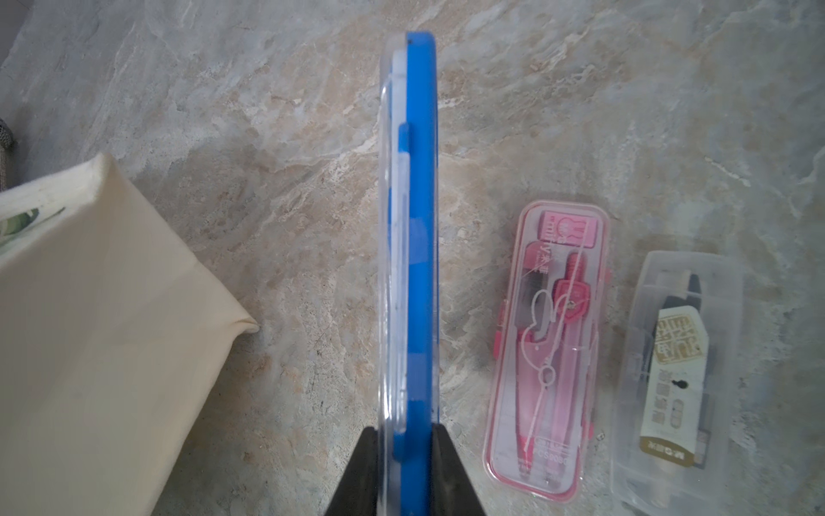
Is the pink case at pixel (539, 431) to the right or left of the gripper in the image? Right.
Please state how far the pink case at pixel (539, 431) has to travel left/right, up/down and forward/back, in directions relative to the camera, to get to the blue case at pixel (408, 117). 7.8 cm left; 12.7 cm up; 8.2 cm back.
